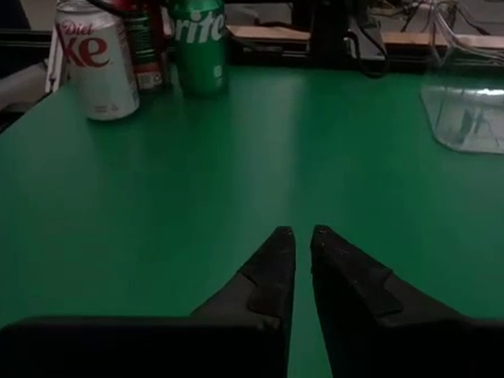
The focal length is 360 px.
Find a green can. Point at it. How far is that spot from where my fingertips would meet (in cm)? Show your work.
Where the fingertips would meet: at (298, 239), depth ≈ 10.9 cm
Green can: at (197, 15), depth ≈ 39.6 cm
Forward = object depth - fingertip depth = 39.6 - 10.9 = 28.7 cm
Right of the fingertips ≈ -8.3 cm
Down from the fingertips ≈ -19.8 cm
Distance = sqrt(forward^2 + right^2 + down^2) = sqrt(28.7^2 + (-8.3)^2 + (-19.8)^2) = 35.8 cm
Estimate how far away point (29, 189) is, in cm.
33.4
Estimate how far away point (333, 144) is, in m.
0.38
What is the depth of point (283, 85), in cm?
49.1
